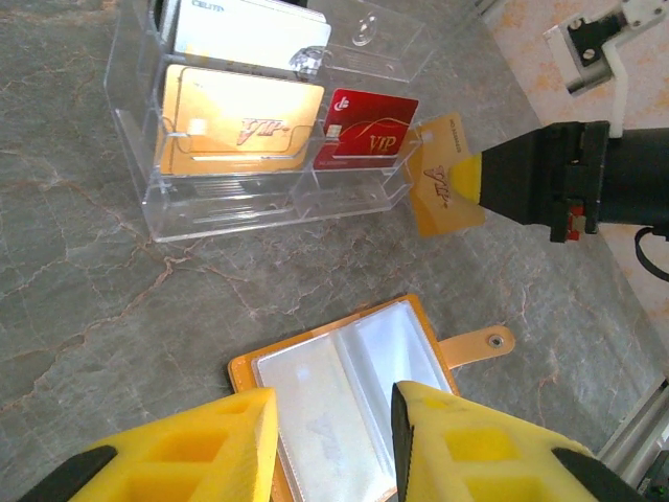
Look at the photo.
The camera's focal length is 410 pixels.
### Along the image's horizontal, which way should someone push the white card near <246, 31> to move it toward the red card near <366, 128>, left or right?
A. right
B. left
A

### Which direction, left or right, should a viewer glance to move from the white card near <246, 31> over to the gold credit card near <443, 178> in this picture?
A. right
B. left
A

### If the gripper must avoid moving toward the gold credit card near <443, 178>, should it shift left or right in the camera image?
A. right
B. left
B

